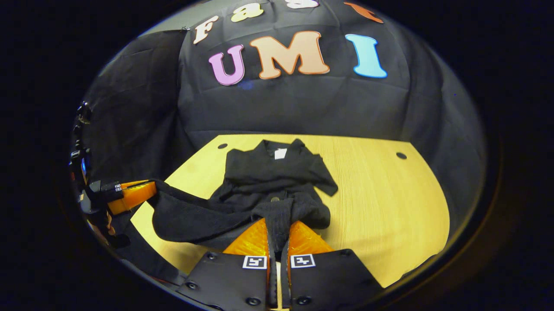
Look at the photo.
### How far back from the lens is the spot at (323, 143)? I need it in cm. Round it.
58 cm

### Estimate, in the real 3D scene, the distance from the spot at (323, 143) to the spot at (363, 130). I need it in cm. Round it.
26 cm

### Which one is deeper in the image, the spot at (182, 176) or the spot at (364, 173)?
the spot at (182, 176)

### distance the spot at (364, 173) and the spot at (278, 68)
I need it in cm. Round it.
68 cm

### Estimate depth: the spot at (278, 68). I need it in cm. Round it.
56 cm

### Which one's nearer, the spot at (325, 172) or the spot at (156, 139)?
the spot at (325, 172)

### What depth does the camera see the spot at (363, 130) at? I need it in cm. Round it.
60 cm

